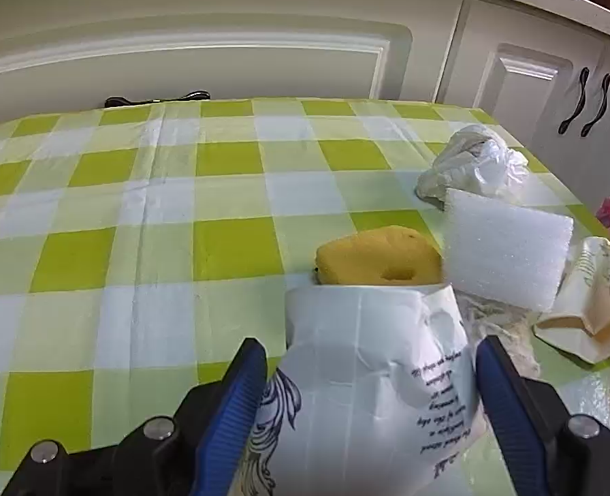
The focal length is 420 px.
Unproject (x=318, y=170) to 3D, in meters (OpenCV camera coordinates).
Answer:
(0.011, -0.065, 0.353)

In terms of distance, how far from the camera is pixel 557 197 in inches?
14.42

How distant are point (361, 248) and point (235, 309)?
3.15 inches

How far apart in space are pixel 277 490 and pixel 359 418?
0.029m

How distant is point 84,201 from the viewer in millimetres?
298

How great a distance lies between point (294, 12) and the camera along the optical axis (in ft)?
1.392

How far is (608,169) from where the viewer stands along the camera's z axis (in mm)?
701

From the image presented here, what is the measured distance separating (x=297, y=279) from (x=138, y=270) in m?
0.101

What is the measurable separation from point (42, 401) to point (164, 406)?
7.0 cm

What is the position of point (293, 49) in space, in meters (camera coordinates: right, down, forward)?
(-0.020, -0.231, 0.454)

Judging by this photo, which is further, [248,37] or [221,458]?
[248,37]

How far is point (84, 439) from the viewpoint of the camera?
0.167 m

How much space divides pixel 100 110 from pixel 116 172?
151mm

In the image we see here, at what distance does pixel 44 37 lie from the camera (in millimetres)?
371

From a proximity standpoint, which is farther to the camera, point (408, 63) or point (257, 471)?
point (408, 63)

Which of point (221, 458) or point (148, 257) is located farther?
point (148, 257)

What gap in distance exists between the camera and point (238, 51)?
44.4 cm

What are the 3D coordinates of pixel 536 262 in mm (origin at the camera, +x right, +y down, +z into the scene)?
(117, 8, 190)

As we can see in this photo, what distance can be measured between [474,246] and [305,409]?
14.7cm

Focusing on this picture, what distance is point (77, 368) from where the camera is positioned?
195 millimetres

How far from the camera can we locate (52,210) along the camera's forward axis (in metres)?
0.287

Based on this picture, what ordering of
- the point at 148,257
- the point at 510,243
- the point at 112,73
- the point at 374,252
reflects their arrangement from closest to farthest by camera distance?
the point at 510,243 < the point at 374,252 < the point at 148,257 < the point at 112,73

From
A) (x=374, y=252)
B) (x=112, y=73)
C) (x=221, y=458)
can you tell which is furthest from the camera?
(x=112, y=73)
